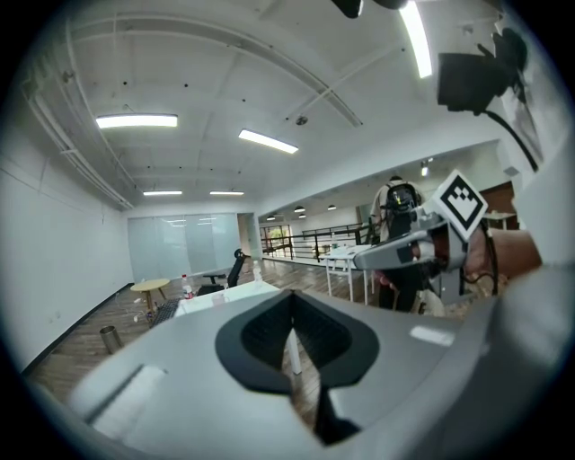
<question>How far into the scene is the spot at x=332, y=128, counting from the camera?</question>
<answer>~2.84 m</answer>
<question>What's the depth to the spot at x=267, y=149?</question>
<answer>~3.63 m</answer>
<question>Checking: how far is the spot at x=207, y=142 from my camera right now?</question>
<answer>~2.76 m</answer>
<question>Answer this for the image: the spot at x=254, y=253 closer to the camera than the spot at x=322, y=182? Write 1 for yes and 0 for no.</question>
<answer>0</answer>
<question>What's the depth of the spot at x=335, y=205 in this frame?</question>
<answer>~5.15 m</answer>
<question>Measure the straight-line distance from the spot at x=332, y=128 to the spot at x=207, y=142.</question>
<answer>~3.14 m</answer>
